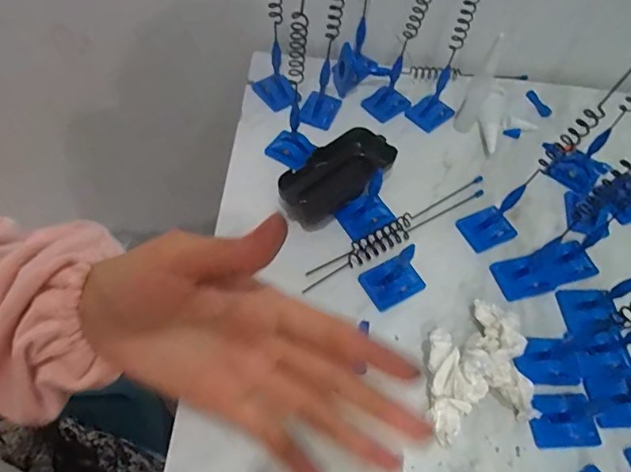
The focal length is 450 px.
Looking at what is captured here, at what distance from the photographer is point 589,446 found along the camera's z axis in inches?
11.80

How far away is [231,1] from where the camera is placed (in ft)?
1.581

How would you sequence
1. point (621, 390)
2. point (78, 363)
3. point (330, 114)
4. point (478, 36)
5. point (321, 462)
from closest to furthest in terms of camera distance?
point (321, 462) → point (78, 363) → point (621, 390) → point (330, 114) → point (478, 36)

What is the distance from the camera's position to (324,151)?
1.307ft

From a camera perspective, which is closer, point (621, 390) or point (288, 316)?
point (288, 316)

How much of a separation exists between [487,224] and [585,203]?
0.105m

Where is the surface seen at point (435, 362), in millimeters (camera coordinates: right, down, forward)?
(81, 85, 299)

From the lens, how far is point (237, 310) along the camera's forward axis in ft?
0.666

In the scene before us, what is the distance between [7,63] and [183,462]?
1.741ft

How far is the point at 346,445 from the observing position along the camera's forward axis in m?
0.195

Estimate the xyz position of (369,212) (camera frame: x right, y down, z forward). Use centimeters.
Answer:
(4.5, -2.0, 37.3)

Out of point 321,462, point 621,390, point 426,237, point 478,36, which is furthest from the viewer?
point 478,36

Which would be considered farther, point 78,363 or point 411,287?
point 411,287

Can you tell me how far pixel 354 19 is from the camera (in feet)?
1.449

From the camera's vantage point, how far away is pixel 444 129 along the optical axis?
45.2 centimetres

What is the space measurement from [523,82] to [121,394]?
663mm

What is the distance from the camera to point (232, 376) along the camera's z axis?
20.9 centimetres

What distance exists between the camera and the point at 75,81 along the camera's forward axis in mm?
558

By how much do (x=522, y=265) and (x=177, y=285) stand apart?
0.276 meters

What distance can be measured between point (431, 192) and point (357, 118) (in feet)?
0.365

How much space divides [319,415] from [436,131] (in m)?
0.334

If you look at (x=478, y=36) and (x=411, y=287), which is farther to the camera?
(x=478, y=36)

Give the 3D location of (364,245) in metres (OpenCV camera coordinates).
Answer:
(0.040, 0.008, 0.367)
